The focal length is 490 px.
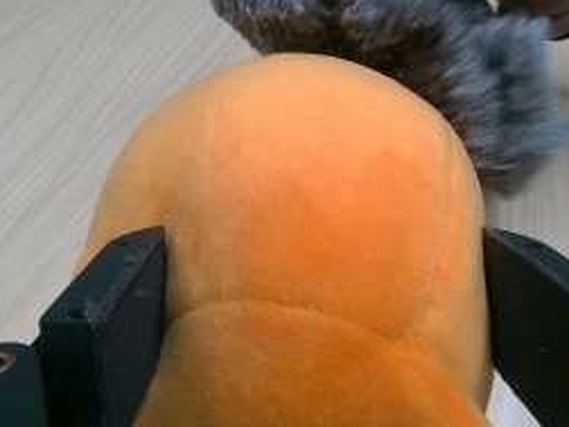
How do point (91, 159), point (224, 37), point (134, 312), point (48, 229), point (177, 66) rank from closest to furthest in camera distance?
1. point (134, 312)
2. point (48, 229)
3. point (91, 159)
4. point (177, 66)
5. point (224, 37)

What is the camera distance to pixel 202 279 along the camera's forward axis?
88 mm

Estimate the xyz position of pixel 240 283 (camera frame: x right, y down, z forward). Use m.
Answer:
(-0.008, 0.012, 0.085)

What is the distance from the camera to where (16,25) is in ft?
1.23

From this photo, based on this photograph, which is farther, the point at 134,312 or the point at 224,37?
the point at 224,37

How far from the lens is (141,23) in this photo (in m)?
0.37

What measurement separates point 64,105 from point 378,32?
0.759 ft

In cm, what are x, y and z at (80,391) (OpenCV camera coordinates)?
(-2.8, 2.5, 6.6)

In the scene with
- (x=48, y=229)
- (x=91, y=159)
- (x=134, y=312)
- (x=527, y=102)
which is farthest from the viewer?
(x=91, y=159)

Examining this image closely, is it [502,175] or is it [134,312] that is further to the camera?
[502,175]

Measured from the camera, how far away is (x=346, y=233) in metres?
0.09

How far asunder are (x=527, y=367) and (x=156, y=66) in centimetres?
30.4

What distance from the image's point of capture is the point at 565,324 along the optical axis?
75mm

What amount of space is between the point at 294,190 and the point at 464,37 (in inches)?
2.92

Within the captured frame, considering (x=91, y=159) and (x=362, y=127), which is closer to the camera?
(x=362, y=127)

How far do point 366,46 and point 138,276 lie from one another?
9.3 cm

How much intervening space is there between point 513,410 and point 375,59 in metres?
0.13

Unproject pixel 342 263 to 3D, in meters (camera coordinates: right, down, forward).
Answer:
(0.010, 0.009, 0.084)

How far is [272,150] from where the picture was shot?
90 mm

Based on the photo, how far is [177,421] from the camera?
0.08 meters

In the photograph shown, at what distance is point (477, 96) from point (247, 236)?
79 millimetres

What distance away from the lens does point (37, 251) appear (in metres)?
0.22

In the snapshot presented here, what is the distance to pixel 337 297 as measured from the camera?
8.2 centimetres
